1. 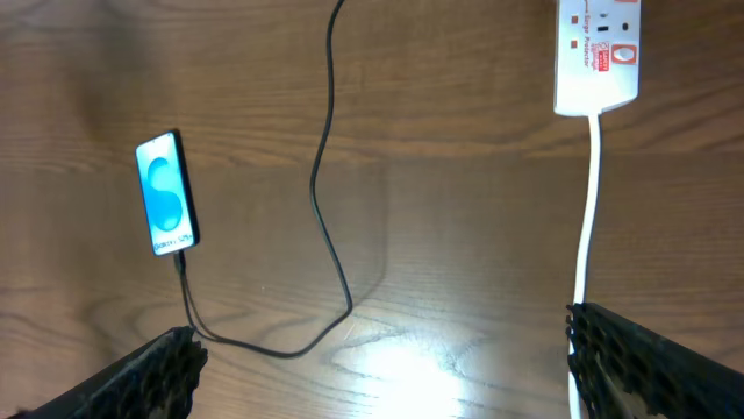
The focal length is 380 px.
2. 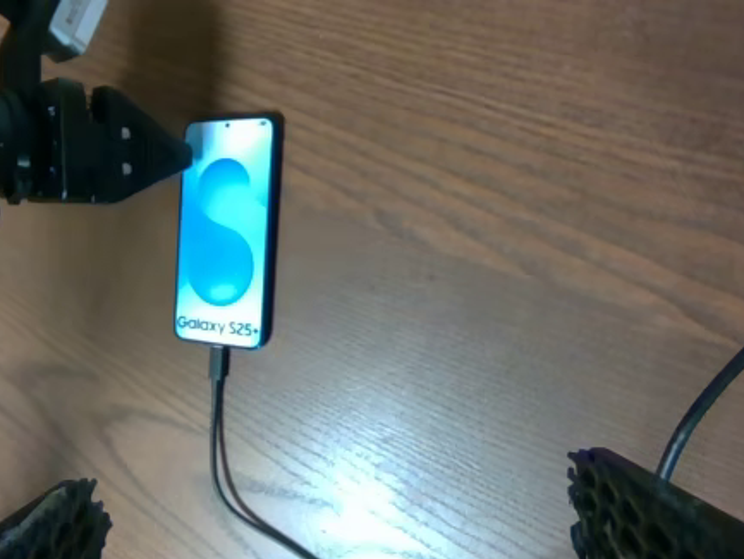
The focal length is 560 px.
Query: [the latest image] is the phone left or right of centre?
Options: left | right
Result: left
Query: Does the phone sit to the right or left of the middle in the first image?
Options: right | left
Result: left
